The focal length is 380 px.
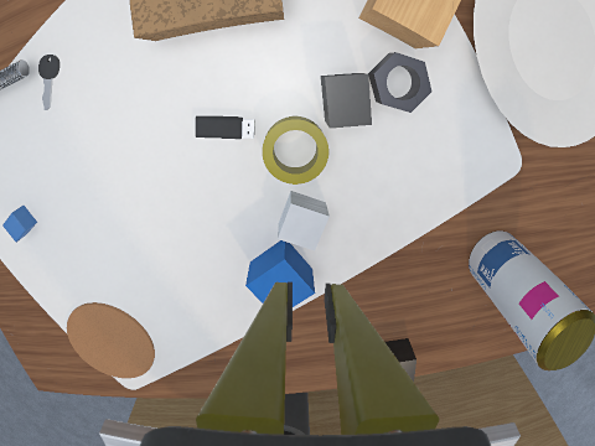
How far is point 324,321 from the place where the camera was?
1.140 ft

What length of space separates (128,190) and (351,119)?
18.7 cm

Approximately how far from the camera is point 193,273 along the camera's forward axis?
0.323 m

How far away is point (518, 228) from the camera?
0.314 meters

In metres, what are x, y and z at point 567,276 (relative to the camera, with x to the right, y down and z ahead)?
(0.294, 0.059, 0.339)

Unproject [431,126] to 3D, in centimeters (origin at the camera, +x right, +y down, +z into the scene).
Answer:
(10.5, -7.5, 27.7)

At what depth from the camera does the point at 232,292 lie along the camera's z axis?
33.2 cm

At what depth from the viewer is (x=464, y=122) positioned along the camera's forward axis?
0.275 meters

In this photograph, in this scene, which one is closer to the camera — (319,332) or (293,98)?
(293,98)

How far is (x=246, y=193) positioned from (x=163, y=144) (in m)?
0.077

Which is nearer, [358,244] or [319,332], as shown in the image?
[358,244]

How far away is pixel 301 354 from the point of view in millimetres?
364

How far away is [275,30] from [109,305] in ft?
0.955

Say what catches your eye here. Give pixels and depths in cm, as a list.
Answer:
- can (533, 301): 22.5 cm
- nut (417, 82): 25.1 cm
- plug (223, 126): 26.7 cm
- block (303, 221): 27.4 cm

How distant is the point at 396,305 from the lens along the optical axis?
1.124 ft

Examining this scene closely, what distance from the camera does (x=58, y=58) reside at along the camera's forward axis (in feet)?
0.803

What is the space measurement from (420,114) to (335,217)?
0.349 ft

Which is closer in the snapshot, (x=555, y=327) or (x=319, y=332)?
(x=555, y=327)
